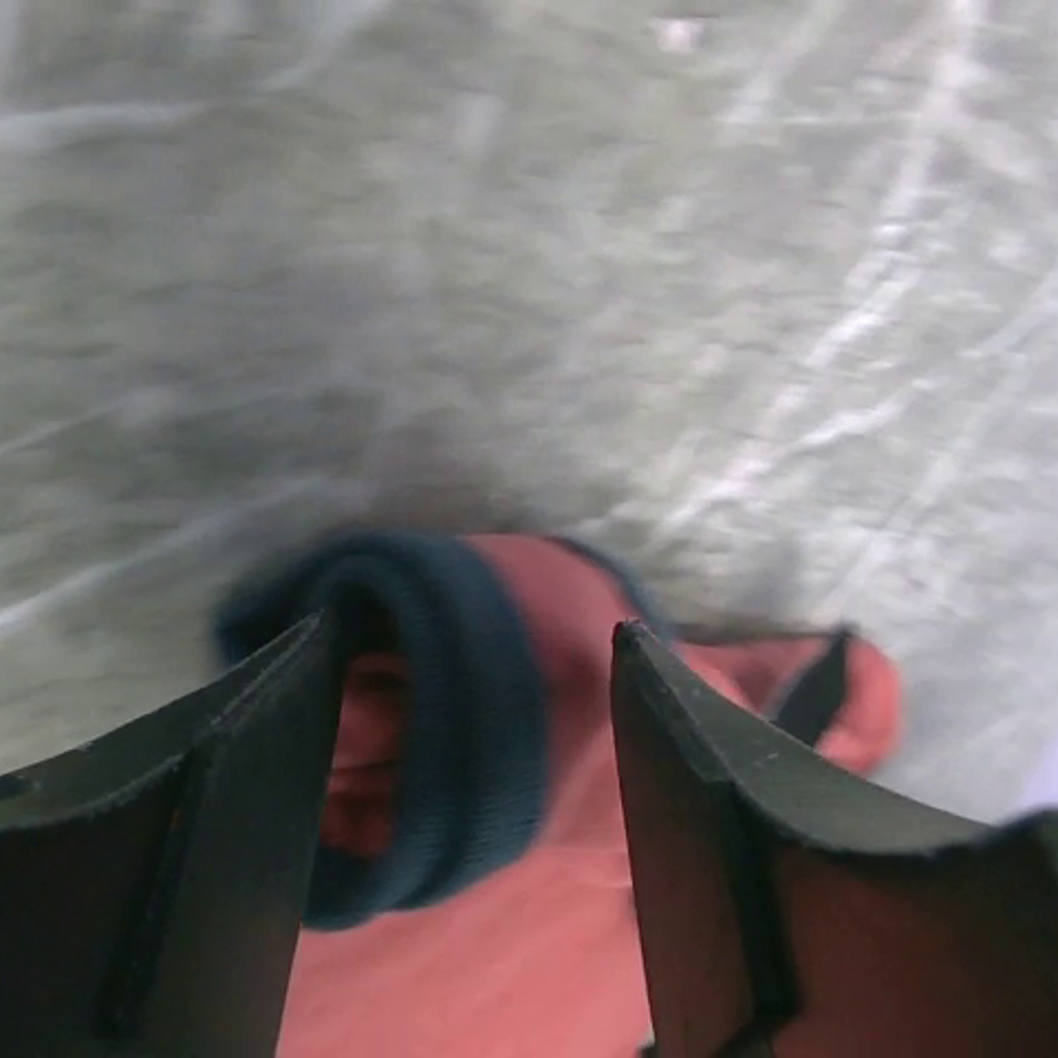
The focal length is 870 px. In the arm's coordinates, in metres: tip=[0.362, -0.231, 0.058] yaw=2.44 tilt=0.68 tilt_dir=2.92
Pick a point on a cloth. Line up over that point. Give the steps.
Cloth: at (472, 931)
Where the gripper would land: (476, 637)
Offset right in the picture ≈ 0.016 m
Offset up in the picture ≈ -0.146 m
Picture right, in the arm's axes = (cos(yaw), sin(yaw)) = (cos(2.44), sin(2.44)) = (-0.764, 0.645)
Picture up, in the arm's axes = (-sin(yaw), cos(yaw)) = (-0.645, -0.764)
Move = offset right * picture right + offset up * picture up = 0.016 * (-0.764, 0.645) + (-0.146) * (-0.645, -0.764) = (0.082, 0.122) m
New position = tip + move = (0.362, -0.231) + (0.082, 0.122) = (0.444, -0.109) m
Length of the move = sqrt(0.082^2 + 0.122^2) = 0.147 m
Lined up already (within 0.02 m)? 0.147 >= 0.02, so no
